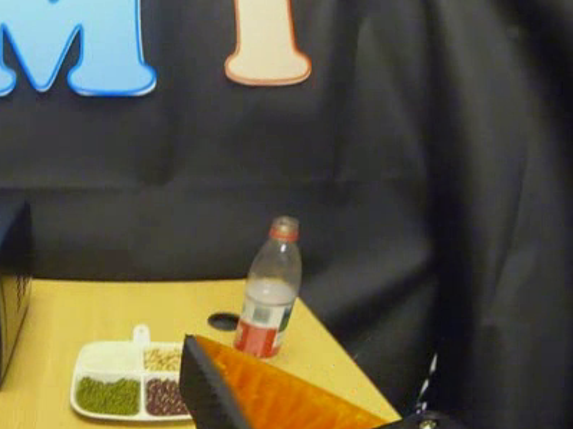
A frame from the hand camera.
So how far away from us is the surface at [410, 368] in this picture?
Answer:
The range from the camera to the surface at [410, 368] is 40.1 in.
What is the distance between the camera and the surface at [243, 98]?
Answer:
The distance between the lens and the surface at [243, 98] is 30.8 in.
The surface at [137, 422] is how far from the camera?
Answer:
The surface at [137, 422] has a depth from the camera of 15.6 in.
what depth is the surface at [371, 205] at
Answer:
The surface at [371, 205] is at a depth of 37.3 in.
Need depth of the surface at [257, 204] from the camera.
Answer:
Measured from the camera, the surface at [257, 204] is 32.4 in away.
